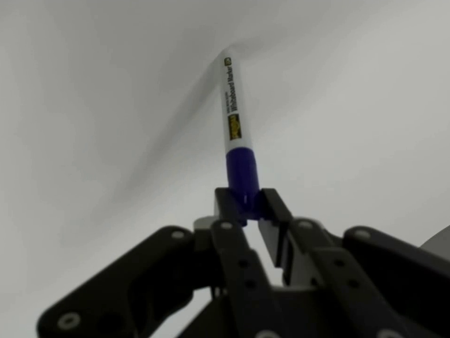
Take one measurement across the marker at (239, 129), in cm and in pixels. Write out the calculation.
Physical span: about 1.4 cm
Edge pixels: (224, 131), (248, 128)
Span in the image = sqrt((248 - 224)^2 + (131 - 128)^2) = 24 px
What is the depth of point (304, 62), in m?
0.263
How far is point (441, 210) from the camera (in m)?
0.440
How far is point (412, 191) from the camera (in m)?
0.400
